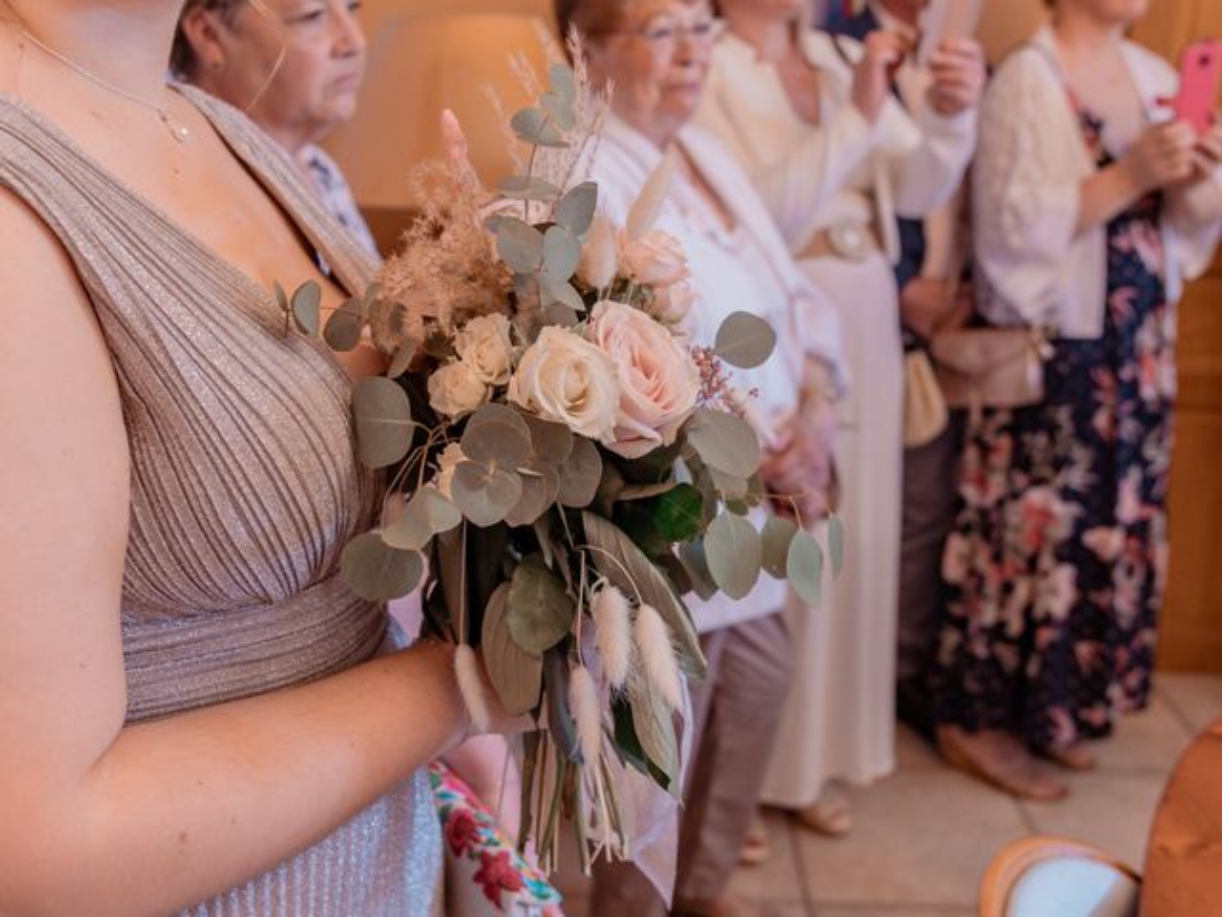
est. distance the eyeglasses at (678, 31) to the beige handbag at (991, 367): 3.0 feet
est. distance the floral print dress at (1066, 520) to the tan shoe at (999, 763): 1.4 feet
the tan shoe at (999, 763) maximum length: 0.8 feet
the tan shoe at (999, 763) width, estimated: 0.3 feet
the eyeglasses or the beige handbag at (991, 367) in front: The eyeglasses
